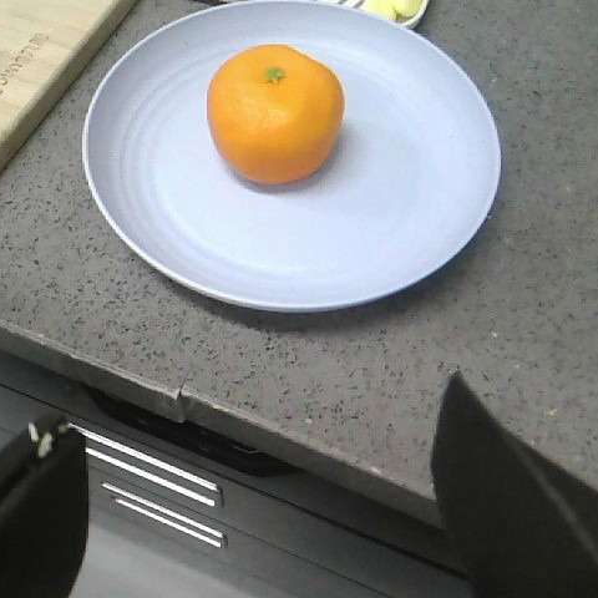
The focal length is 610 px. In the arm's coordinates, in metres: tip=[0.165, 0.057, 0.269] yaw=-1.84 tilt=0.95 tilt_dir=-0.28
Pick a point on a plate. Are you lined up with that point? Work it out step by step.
Plate: at (343, 237)
Spot straight below the gripper: (256, 584)
Offset right in the picture ≈ 0.051 m
Offset up in the picture ≈ 0.169 m
Picture right, in the arm's axes = (cos(yaw), sin(yaw)) = (cos(-1.84), sin(-1.84)) = (-0.266, -0.964)
Picture up, in the arm's axes = (-sin(yaw), cos(yaw)) = (0.964, -0.266)
Move = offset right * picture right + offset up * picture up = 0.051 * (-0.266, -0.964) + 0.169 * (0.964, -0.266) = (0.149, -0.094) m
Target = tip + move = (0.165, 0.057) + (0.149, -0.094) = (0.314, -0.037) m
Distance to move = sqrt(0.149^2 + (-0.094)^2) = 0.176 m
Lined up (within 0.02 m)? 0.176 >= 0.02, so no
